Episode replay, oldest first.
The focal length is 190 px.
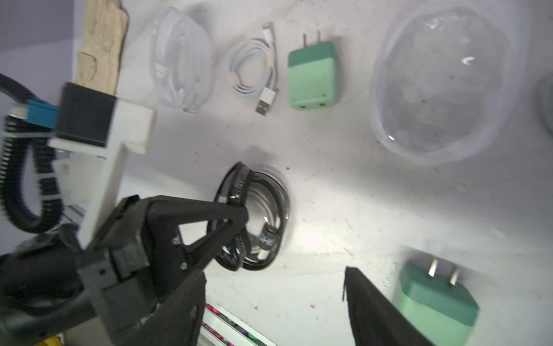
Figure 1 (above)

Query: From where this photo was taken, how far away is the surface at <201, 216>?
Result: 0.154 m
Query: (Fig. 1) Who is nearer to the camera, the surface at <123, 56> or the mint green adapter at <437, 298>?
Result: the mint green adapter at <437, 298>
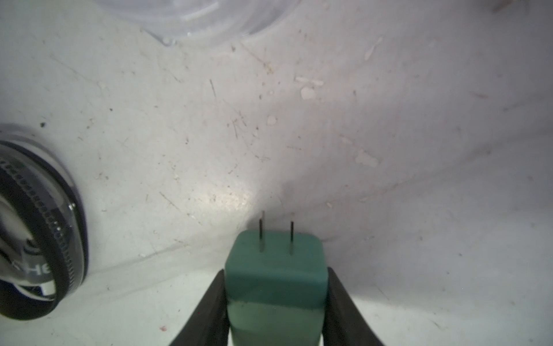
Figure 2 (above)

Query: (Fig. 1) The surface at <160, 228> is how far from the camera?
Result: 0.134 m
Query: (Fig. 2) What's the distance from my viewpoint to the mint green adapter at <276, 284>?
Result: 0.074 m
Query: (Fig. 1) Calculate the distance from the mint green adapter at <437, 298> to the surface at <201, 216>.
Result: 0.180 m
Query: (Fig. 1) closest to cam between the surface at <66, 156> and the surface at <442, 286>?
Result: the surface at <66, 156>
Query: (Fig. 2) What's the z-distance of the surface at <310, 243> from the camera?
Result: 0.089 m
